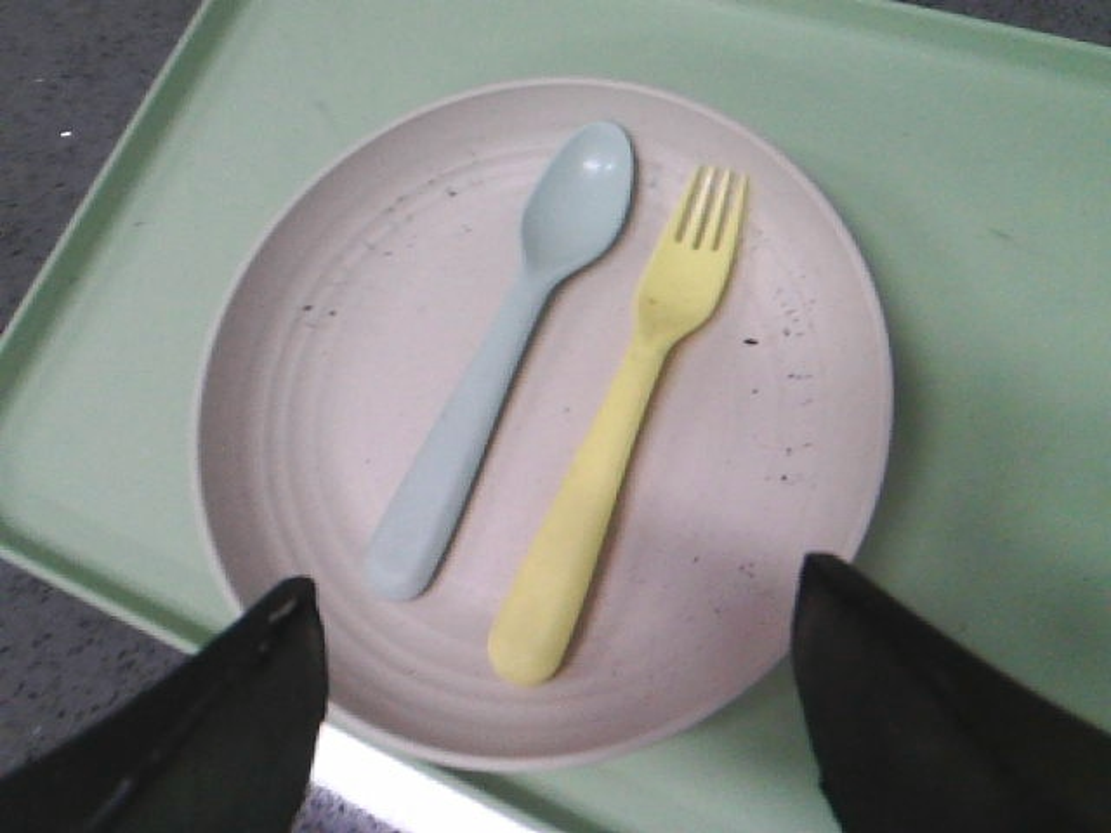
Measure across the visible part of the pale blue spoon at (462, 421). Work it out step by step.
Actual size ≈ 16.3 cm
Endpoints: (373, 587), (620, 129)
Size in the image = √((620 - 373)² + (587 - 129)²) = 520 px
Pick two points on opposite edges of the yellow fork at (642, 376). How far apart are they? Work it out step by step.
Actual size ≈ 16.3 cm
Endpoints: (512, 680), (731, 172)
Size in the image = √((731 - 512)² + (680 - 172)²) = 553 px
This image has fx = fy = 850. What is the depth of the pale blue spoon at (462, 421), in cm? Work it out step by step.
Depth = focal length × actual size / size in the image = 850 × 16.3 / 520 = 26.6 cm
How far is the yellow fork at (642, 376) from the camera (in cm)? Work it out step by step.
Depth = focal length × actual size / size in the image = 850 × 16.3 / 553 = 25.1 cm
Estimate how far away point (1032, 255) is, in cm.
25.3
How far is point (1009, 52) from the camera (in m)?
0.27
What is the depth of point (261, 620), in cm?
9.8
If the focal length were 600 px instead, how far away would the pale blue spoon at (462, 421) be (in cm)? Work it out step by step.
Depth = focal length × actual size / size in the image = 600 × 16.3 / 520 = 18.8 cm
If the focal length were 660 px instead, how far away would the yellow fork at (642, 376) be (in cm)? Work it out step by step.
Depth = focal length × actual size / size in the image = 660 × 16.3 / 553 = 19.5 cm
